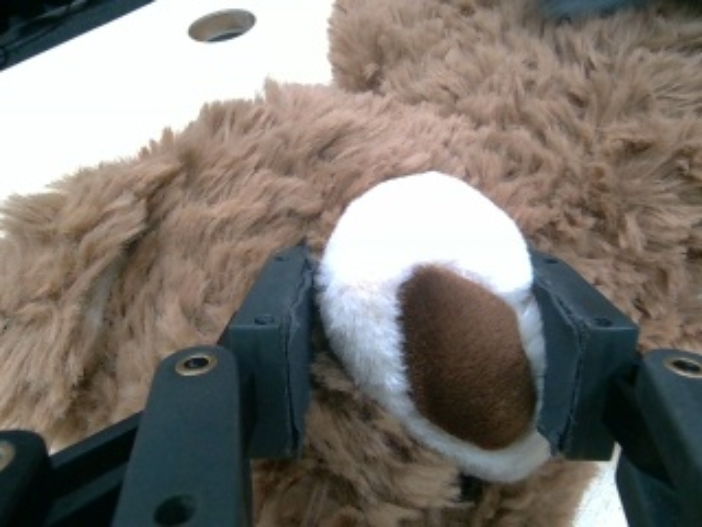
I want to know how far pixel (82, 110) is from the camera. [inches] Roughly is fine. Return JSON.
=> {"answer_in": 12}
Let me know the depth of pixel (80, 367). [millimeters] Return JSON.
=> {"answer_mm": 115}
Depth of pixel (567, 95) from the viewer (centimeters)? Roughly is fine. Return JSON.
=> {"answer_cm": 14}
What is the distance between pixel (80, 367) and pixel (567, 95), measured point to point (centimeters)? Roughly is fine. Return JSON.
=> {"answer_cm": 15}
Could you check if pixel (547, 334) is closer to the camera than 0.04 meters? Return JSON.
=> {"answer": false}
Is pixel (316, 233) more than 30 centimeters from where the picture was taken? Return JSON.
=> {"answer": false}
